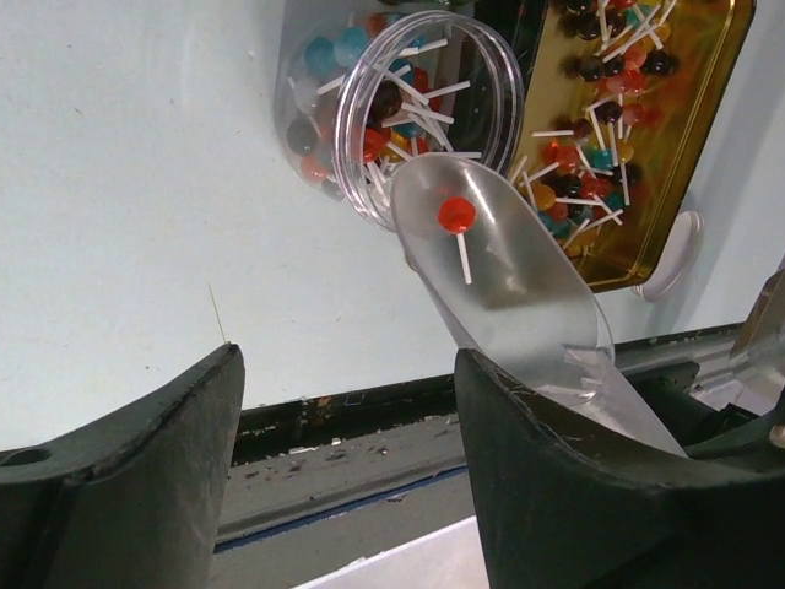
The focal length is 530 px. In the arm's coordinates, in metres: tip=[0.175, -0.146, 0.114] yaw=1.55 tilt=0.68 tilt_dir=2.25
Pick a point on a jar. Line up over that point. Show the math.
Jar: at (341, 138)
Spot straight below the gripper: (217, 240)
Offset right in the image: about 0.034 m
Offset up in the image: about 0.049 m
Image right, in the arm's axes = (cos(yaw), sin(yaw)) = (cos(1.55), sin(1.55)) = (0.021, 1.000)
Image up, in the arm's axes = (-sin(yaw), cos(yaw)) = (-1.000, 0.021)
Move = offset right * image right + offset up * image up = 0.034 * (0.021, 1.000) + 0.049 * (-1.000, 0.021) = (-0.048, 0.035) m
Target = tip + move = (0.175, -0.146) + (-0.048, 0.035) = (0.127, -0.111) m
Length of the move = sqrt((-0.048)^2 + 0.035^2) = 0.059 m
Already lined up (within 0.02 m)? 0.059 >= 0.02, so no
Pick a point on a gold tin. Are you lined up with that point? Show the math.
Gold tin: at (616, 263)
Spot straight below the gripper: (217, 240)
Offset right in the image: about 0.266 m
Offset up in the image: about -0.060 m
Image right, in the arm's axes = (cos(yaw), sin(yaw)) = (cos(1.55), sin(1.55)) = (0.021, 1.000)
Image up, in the arm's axes = (-sin(yaw), cos(yaw)) = (-1.000, 0.021)
Move = offset right * image right + offset up * image up = 0.266 * (0.021, 1.000) + (-0.060) * (-1.000, 0.021) = (0.066, 0.265) m
Target = tip + move = (0.175, -0.146) + (0.066, 0.265) = (0.241, 0.119) m
Length of the move = sqrt(0.066^2 + 0.265^2) = 0.273 m
Lined up (within 0.02 m)? 0.273 >= 0.02, so no
